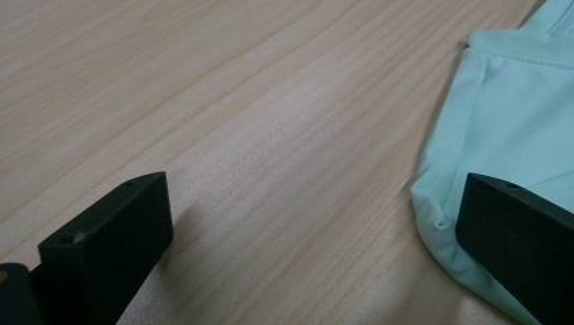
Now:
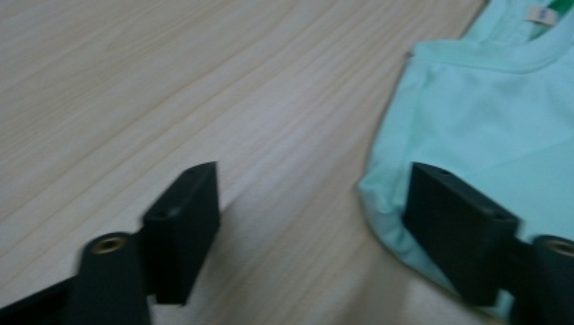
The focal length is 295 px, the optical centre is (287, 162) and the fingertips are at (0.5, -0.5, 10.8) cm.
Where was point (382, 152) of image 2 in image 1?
[436, 154]
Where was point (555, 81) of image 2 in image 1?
out of view
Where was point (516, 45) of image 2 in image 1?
out of view
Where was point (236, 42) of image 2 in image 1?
[277, 19]
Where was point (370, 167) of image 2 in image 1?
[422, 170]
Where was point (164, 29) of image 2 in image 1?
[202, 1]
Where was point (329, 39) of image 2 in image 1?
[377, 21]
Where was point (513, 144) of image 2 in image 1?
out of view
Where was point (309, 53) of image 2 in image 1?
[355, 34]
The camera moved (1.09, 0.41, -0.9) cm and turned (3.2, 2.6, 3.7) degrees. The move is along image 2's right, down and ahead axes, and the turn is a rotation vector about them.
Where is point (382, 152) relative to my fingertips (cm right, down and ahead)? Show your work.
In image 1: (436, 154)
Lens distortion: small
Without the rotation = (436, 154) rotated by (-3.2, -2.6, -3.7) degrees = (419, 162)
Disparity in x = 419 - 382 = 37 px
Pixels from centre = 419 - 287 = 132 px
Depth = (focal length * move right - pixels from centre * move ahead) / disparity = (295 * 1.09 - 132 * (-0.9)) / 37 = (321.55 - (-118.8)) / 37 = 440.35 / 37 = 11.9 cm
Right of the camera = (x - centre x) * depth / focal length = (382 - 287) * 11.9 / 295 = 3.8 cm
Down from the camera = (y - centre y) * depth / focal length = (152 - 162) * 11.9 / 295 = -0.4 cm
Offset = (right, down, depth) - fingertips = (3.8, -0.4, 11.9) - (0.5, -0.5, 10.8) = (3.3, 0.1, 1.1) cm
Between the fingers? maybe
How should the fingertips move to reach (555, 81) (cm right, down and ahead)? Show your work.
In image 1: out of view, so can't triangulate
Depth by eye: about 14.3 cm
Right of the camera: about 13.2 cm
Down from the camera: about -4.0 cm
Offset = (right, down, depth) - fingertips = (13.2, -4.0, 14.3) - (0.5, -0.5, 10.8) = (12.7, -3.5, 3.5) cm
Between the fingers? no
